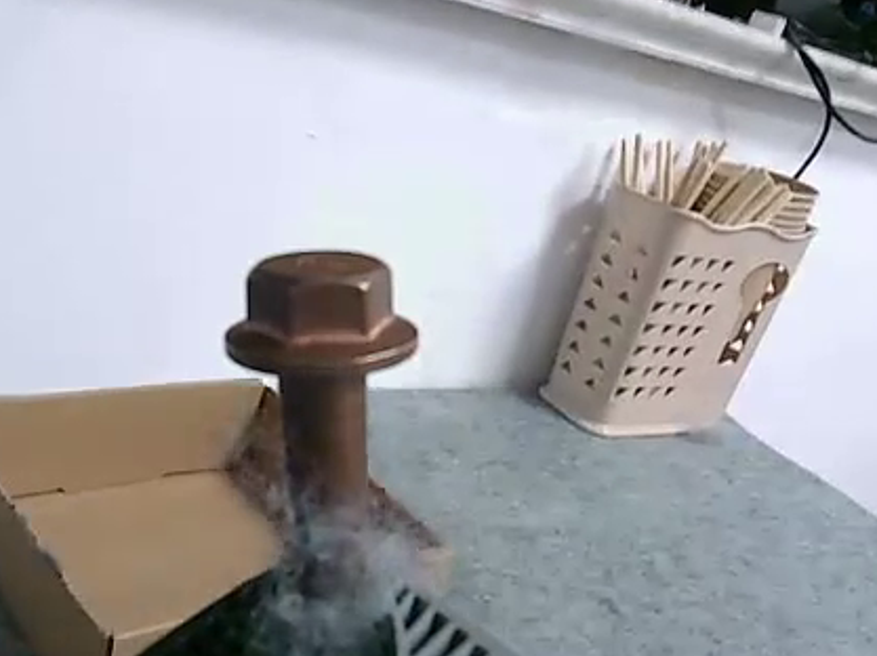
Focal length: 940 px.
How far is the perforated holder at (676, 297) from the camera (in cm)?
67.3
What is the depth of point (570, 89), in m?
0.611
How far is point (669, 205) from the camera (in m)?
0.628
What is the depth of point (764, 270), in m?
0.691
